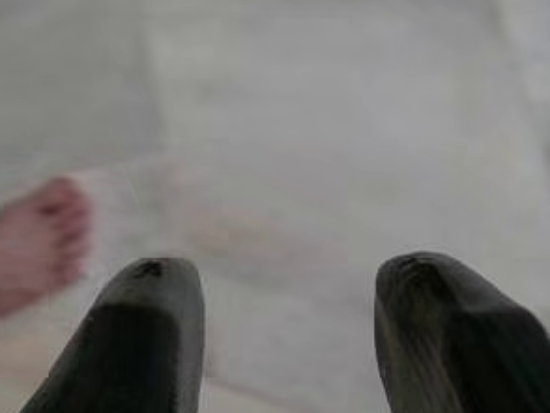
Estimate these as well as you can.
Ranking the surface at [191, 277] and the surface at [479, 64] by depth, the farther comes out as the surface at [479, 64].
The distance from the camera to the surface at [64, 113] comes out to 810 mm.
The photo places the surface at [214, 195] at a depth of 740 mm.
